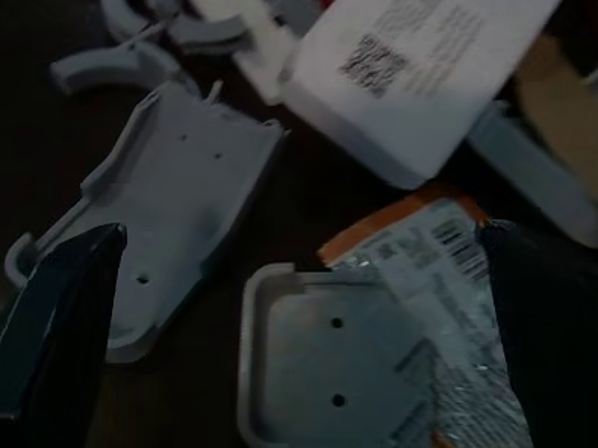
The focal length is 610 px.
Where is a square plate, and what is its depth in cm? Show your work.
Location: (332, 365)
Opposite edges: (238, 361), (433, 368)
Span in the image = √((433 − 238)² + (368 − 361)²) = 195 px
Physical span ≈ 4.8 cm
Distance from the camera = focal length × physical span ÷ span in the image = 610 × 4.8 ÷ 195 = 15.0 cm
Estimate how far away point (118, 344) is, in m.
0.147
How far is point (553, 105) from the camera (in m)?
0.180
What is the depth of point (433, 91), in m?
0.181
